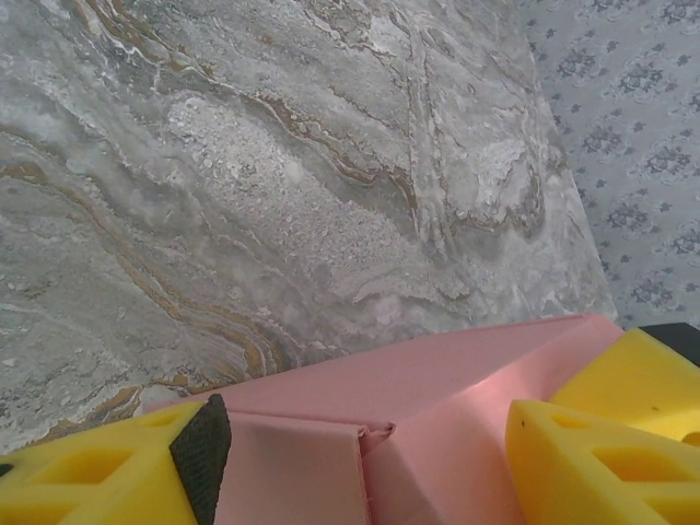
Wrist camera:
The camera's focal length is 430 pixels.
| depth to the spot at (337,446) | 8.5 centimeters |
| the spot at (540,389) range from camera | 11.5 centimeters |
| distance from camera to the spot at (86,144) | 15.3 centimeters |
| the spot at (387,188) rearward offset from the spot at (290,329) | 7.7 centimeters |
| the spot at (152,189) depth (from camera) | 16.6 centimeters |
